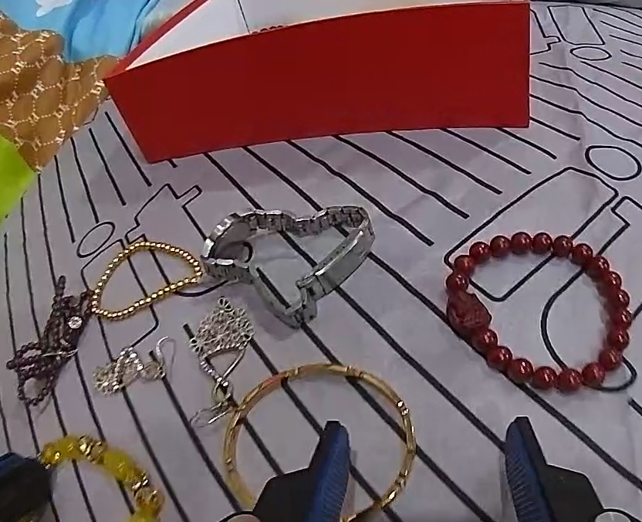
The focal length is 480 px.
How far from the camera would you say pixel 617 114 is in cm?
20.0

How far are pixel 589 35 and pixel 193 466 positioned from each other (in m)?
0.337

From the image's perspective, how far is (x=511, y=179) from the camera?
0.613ft

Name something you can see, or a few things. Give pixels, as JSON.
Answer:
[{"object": "gold bangle", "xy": [256, 407]}, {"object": "dark red bead bracelet", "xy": [542, 310]}]

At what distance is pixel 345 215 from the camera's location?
195 millimetres

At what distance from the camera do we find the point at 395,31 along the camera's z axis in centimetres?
18.9

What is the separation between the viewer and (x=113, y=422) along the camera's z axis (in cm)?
17.0

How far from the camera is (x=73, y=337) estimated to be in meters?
0.206

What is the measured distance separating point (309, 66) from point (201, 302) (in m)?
0.116

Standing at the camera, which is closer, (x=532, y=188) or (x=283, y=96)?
(x=532, y=188)

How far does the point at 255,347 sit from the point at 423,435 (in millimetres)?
70

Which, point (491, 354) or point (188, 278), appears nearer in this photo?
point (491, 354)

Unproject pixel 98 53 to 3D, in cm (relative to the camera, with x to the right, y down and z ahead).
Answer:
(-25.1, -22.5, 44.5)

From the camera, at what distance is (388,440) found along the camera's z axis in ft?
0.441

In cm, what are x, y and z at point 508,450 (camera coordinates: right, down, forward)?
(4.8, 4.9, 11.1)

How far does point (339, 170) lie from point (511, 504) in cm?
16.2

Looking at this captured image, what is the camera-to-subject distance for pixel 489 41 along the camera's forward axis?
0.181 m

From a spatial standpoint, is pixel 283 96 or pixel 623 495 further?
pixel 283 96
